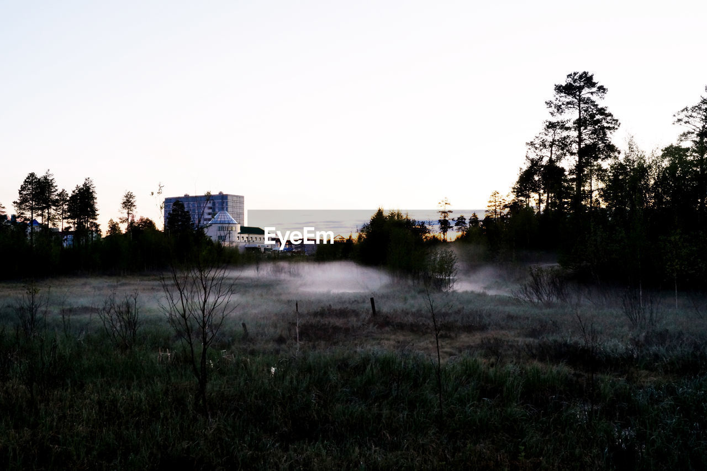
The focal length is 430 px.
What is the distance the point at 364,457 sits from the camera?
495 cm

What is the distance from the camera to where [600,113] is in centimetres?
3672

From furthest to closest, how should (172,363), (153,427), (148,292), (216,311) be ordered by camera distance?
(148,292) > (216,311) > (172,363) > (153,427)

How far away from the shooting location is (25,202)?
54.4 m

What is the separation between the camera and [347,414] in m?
6.21

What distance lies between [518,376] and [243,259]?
56321mm

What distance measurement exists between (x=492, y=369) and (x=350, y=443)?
13.3ft

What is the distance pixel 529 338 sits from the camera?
13.0 metres

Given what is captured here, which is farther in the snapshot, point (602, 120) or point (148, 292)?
point (602, 120)

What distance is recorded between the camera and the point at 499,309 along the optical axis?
1902cm

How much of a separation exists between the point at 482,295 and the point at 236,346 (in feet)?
60.8

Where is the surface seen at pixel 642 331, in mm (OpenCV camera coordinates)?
(8598, 2855, 12797)

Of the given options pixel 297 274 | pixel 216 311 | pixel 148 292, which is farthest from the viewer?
pixel 297 274

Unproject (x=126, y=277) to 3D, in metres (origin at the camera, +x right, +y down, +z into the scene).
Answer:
(-24.19, 4.50, 45.72)

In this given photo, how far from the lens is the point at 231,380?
7.70 m

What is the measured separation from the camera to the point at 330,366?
883cm

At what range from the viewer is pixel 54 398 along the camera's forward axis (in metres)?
6.38

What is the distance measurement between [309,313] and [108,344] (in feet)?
30.2

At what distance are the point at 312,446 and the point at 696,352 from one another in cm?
915

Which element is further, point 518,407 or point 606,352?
point 606,352

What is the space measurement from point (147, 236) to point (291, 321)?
150ft

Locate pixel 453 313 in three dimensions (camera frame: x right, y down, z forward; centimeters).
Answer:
(420, 327, 1808)

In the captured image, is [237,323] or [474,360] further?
[237,323]
